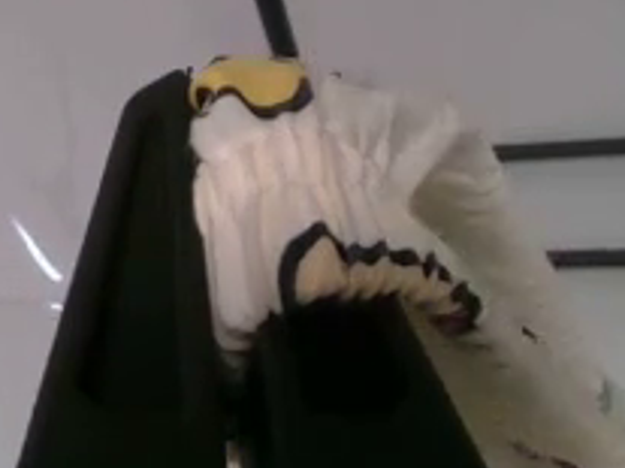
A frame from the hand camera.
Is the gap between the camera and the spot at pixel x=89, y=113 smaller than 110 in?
Yep.
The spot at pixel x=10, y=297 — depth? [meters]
1.207
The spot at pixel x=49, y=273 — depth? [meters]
1.212
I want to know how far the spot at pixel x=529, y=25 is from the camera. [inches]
51.6
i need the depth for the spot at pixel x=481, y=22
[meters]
1.323
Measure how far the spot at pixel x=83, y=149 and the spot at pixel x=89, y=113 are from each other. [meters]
0.060
